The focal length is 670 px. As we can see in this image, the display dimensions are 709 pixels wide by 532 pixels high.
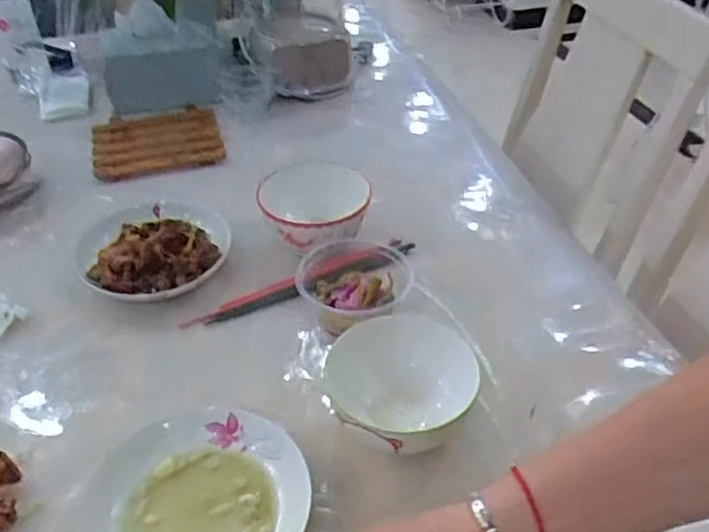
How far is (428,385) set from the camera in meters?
0.57

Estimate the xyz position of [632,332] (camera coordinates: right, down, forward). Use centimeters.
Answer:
(27.2, 6.6, 65.3)

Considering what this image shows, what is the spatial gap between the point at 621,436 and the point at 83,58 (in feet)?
3.72

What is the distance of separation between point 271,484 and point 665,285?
2.004 ft

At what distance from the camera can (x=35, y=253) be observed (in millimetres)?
753

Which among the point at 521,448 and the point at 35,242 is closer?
the point at 521,448

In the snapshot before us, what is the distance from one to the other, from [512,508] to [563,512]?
0.085 ft

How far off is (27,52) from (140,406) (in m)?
0.76

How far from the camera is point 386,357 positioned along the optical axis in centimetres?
58.0

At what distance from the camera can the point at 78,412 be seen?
1.922 feet

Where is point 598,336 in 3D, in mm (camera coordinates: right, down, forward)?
(240, 69, 656)

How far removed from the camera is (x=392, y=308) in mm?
618

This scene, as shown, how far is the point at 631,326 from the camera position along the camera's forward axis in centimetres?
65.4

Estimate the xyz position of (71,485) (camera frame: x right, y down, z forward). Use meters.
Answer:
(-0.226, 0.175, 0.532)

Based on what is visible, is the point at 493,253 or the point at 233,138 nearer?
the point at 493,253

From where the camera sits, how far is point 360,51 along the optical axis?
1.17 m

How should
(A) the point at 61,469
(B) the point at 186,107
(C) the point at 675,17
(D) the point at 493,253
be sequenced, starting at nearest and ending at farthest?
(A) the point at 61,469 < (D) the point at 493,253 < (C) the point at 675,17 < (B) the point at 186,107

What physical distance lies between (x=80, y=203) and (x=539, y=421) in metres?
0.59

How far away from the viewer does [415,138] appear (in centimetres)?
102.1

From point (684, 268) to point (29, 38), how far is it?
1038mm

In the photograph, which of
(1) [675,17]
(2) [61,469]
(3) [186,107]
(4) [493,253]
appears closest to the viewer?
(2) [61,469]

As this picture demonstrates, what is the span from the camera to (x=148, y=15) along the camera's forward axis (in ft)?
3.28

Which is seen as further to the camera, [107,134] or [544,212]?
[107,134]
